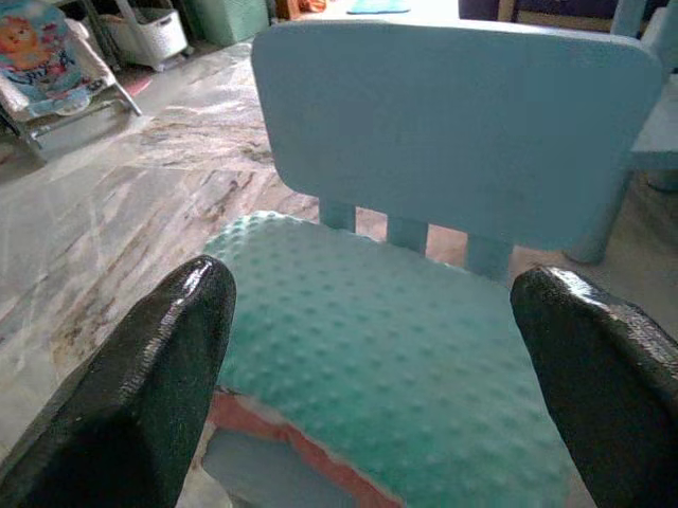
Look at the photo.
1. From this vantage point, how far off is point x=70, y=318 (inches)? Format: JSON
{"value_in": 43.6}
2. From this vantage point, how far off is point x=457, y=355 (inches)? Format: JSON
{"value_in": 13.7}
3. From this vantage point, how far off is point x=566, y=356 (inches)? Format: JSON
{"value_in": 3.2}
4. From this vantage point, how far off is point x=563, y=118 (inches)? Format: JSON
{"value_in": 14.3}
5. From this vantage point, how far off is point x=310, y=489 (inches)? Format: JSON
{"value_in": 18.2}
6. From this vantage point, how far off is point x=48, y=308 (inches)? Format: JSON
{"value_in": 45.0}
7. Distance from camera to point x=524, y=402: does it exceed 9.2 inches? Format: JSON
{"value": true}
